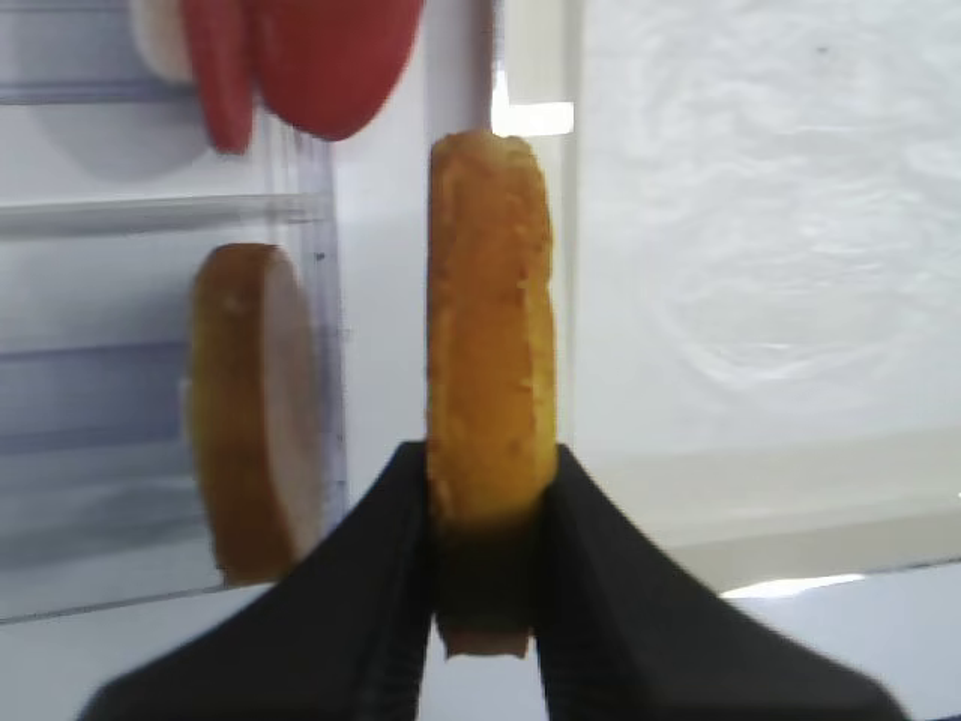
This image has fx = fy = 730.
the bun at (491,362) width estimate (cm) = 1.7
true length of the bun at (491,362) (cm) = 8.0
